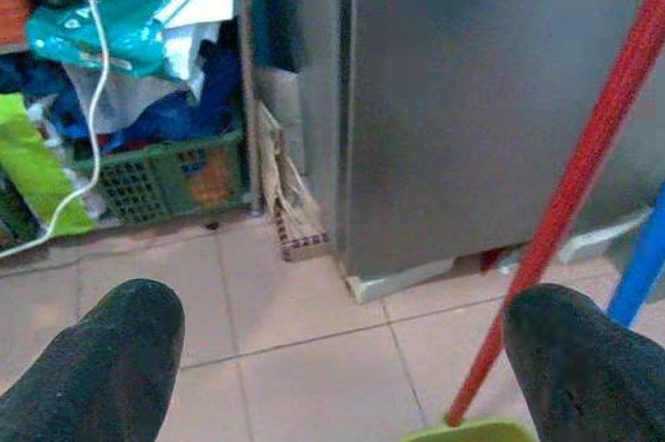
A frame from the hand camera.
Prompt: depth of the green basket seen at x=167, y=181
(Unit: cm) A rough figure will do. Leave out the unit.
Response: 95

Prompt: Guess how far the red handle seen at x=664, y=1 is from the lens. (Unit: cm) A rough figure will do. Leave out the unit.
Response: 28

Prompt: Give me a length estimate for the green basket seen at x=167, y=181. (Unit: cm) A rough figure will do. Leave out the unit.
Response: 26

